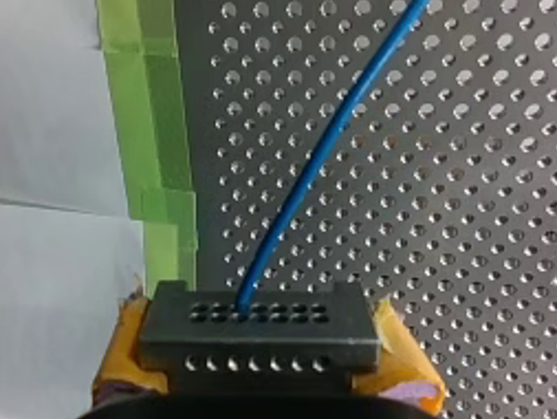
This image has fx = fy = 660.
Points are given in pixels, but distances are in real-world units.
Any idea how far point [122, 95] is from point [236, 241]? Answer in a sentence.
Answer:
It's about 12.7 centimetres.
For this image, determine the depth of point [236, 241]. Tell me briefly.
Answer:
Around 46.9 centimetres.
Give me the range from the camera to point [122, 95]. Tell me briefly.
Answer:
Around 43.9 centimetres.
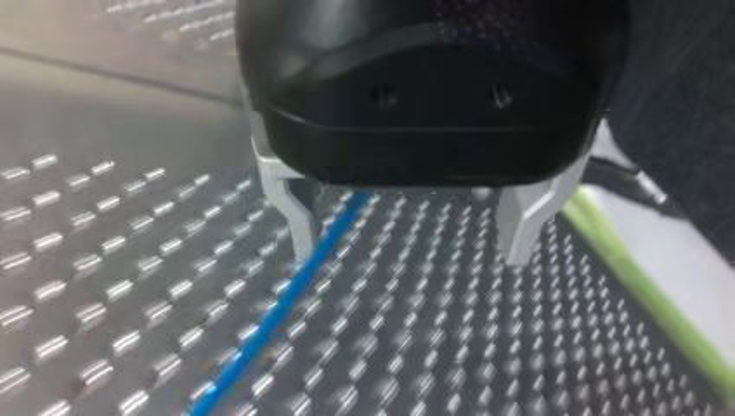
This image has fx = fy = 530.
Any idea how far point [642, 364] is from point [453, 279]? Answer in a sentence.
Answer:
It's about 13.8 centimetres.
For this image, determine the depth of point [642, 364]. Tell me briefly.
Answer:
Around 32.0 centimetres.
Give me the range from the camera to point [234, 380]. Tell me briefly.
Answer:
Around 17.1 centimetres.
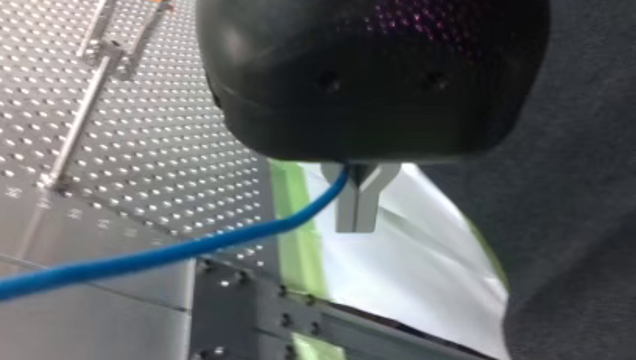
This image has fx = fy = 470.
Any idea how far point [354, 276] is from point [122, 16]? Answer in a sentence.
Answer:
It's about 43.1 centimetres.
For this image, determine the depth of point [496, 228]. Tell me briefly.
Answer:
Around 81.6 centimetres.
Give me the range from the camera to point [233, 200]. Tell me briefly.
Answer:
Around 46.2 centimetres.
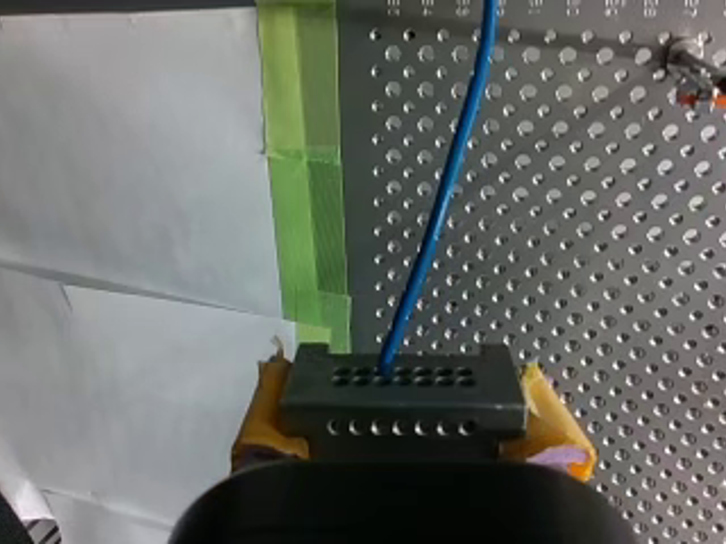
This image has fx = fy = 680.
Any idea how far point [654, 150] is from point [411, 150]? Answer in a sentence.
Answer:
It's about 14.2 centimetres.
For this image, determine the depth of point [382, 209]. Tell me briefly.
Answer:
Around 44.4 centimetres.
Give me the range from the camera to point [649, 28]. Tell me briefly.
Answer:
Around 36.4 centimetres.
